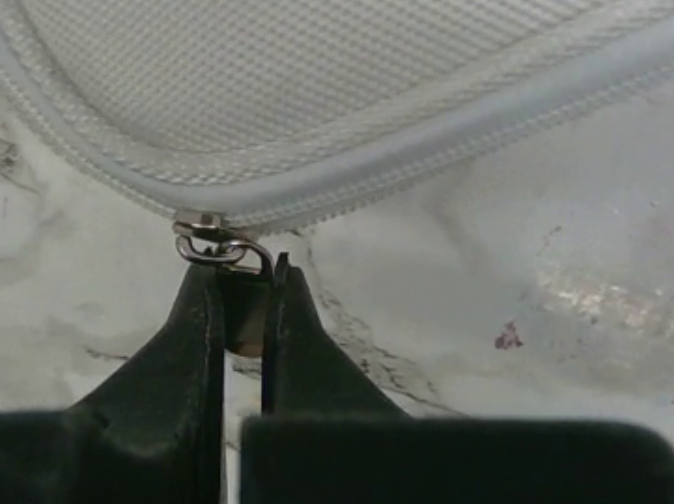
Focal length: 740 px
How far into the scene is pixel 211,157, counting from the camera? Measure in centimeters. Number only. 10.6
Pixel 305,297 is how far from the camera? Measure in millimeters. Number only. 129
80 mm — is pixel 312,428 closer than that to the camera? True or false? True.
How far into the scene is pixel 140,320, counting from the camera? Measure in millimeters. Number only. 223
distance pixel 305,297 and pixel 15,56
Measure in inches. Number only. 2.4
